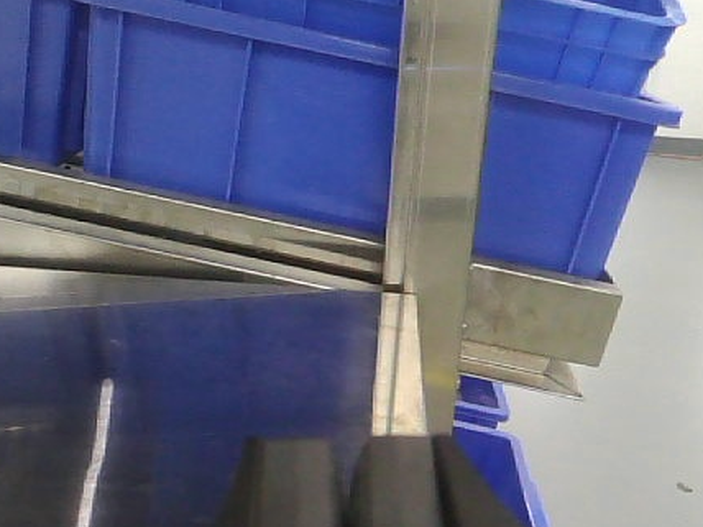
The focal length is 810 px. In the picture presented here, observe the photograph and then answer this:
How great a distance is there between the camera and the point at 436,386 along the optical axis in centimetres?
59.7

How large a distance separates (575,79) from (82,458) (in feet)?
1.482

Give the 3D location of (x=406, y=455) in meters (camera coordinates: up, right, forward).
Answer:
(-0.026, 0.007, 0.108)

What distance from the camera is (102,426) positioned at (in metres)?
0.423

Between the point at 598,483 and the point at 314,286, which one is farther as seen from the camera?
the point at 598,483

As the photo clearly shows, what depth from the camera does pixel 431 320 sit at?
59.1cm

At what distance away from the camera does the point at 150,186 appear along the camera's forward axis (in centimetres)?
65.1

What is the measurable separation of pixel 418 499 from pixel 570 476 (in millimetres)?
1913

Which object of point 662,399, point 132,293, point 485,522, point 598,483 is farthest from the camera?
point 662,399

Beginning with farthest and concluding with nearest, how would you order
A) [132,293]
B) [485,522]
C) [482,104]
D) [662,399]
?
[662,399], [132,293], [482,104], [485,522]

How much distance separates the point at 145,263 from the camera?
0.638m

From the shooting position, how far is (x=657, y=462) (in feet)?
6.453

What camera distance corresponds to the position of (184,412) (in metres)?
0.451

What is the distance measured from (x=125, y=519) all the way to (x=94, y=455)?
54 millimetres

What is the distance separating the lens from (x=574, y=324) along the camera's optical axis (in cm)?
65.7

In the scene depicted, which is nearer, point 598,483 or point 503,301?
point 503,301

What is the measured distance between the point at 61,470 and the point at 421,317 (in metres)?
0.288

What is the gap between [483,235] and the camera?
66.0cm

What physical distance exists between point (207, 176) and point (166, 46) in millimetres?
101

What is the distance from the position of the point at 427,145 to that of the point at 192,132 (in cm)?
19.4

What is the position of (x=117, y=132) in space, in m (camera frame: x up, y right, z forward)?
(0.104, -0.184, 0.642)

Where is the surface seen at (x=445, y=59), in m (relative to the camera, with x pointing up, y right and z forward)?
(0.130, 0.060, 0.520)
